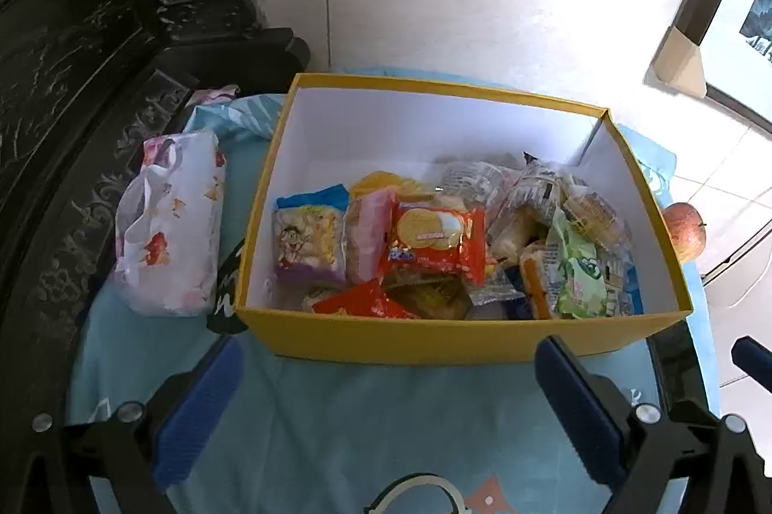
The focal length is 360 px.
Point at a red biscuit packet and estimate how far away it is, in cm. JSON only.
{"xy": [432, 236], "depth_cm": 24.9}
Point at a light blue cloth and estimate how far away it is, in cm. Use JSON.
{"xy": [311, 440], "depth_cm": 25.5}
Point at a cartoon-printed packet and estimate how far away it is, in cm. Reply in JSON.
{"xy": [170, 208], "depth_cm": 28.6}
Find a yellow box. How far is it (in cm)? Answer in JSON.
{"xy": [343, 128], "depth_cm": 36.0}
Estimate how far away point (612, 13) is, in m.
0.345
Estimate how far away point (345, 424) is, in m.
0.265
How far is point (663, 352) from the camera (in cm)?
29.9
